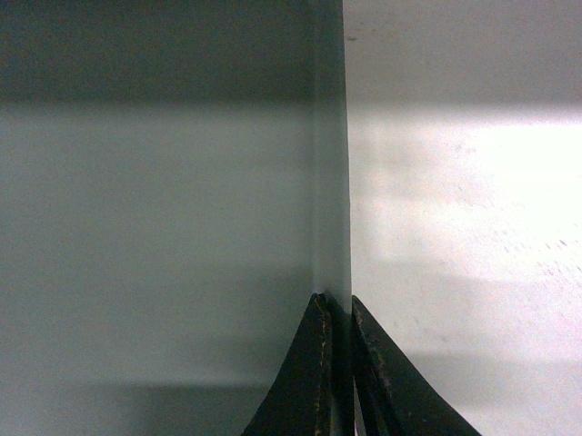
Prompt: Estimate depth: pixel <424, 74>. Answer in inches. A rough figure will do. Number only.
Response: 6

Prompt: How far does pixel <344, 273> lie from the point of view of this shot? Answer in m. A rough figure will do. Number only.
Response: 0.11

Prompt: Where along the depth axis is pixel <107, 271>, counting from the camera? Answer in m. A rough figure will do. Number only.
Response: 0.11

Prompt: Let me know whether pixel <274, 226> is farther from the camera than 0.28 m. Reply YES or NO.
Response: NO

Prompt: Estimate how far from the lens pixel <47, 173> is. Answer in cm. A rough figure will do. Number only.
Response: 13

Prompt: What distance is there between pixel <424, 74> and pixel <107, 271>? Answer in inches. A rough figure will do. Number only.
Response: 5

